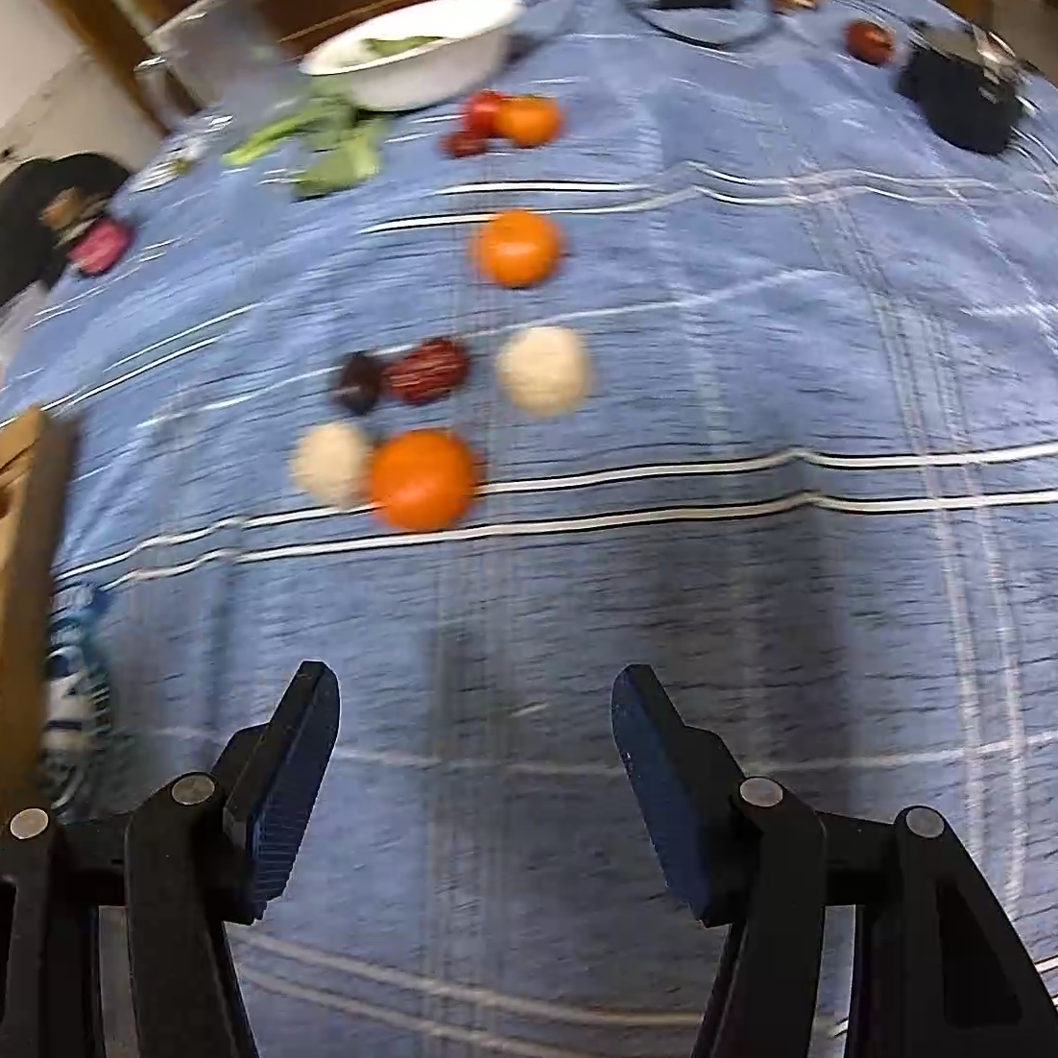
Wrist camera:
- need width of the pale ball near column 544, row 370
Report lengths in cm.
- about 3.1 centimeters
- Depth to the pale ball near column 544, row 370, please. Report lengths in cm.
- about 18.4 centimeters
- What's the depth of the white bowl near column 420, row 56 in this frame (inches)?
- about 10.7 inches
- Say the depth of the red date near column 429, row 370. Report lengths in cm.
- about 20.5 centimeters
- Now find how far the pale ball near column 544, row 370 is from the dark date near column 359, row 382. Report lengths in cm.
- about 7.4 centimeters
